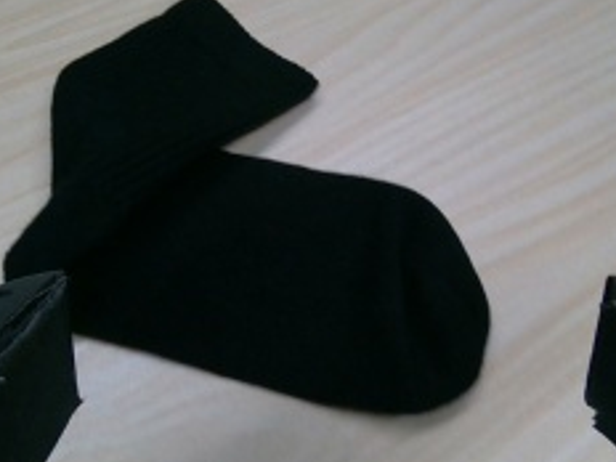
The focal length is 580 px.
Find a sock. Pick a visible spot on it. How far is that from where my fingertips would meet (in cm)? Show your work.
Where the fingertips would meet: pixel (331, 301), depth ≈ 11.2 cm
Sock: pixel (272, 272), depth ≈ 19.1 cm
Forward = object depth − fingertip depth = 19.1 − 11.2 = 7.9 cm
Right of the fingertips ≈ -1.2 cm
Down from the fingertips ≈ -0.5 cm
Total distance = √(forward² + right² + down²) = √(7.9² + (-1.2)² + (-0.5)²) = 8.0 cm
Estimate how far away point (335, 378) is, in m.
0.18
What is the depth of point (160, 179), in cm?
19.2
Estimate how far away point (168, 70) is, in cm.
22.4
